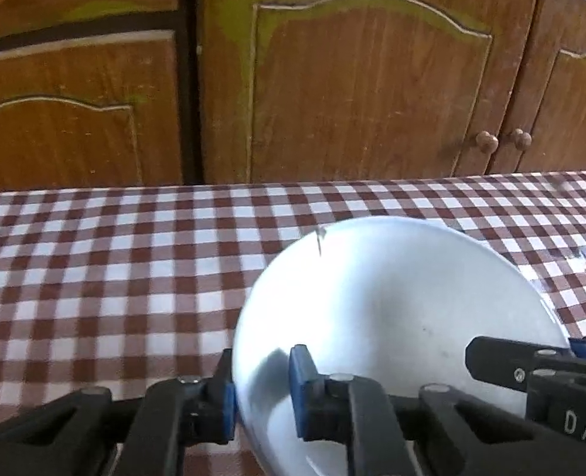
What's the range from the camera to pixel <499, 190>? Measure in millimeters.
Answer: roughly 404 mm
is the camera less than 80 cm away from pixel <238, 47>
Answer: yep
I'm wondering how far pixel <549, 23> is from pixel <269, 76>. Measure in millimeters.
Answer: roughly 344 mm
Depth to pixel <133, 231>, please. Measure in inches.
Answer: roughly 12.1 in
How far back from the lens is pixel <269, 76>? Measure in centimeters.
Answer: roughly 43.4 cm
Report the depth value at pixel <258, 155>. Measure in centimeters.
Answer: roughly 49.7 cm
